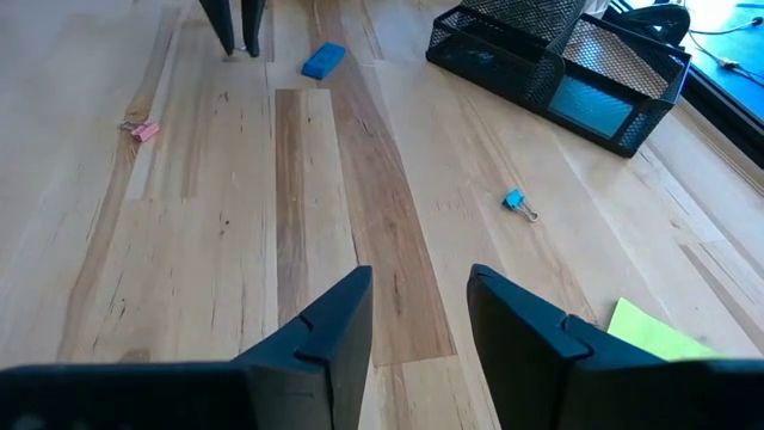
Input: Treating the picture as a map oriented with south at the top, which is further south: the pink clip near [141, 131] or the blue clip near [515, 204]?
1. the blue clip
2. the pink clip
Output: 2
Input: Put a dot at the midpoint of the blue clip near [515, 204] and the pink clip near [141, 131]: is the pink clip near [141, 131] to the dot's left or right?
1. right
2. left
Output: 2
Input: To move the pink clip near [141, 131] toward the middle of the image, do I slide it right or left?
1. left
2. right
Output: 2
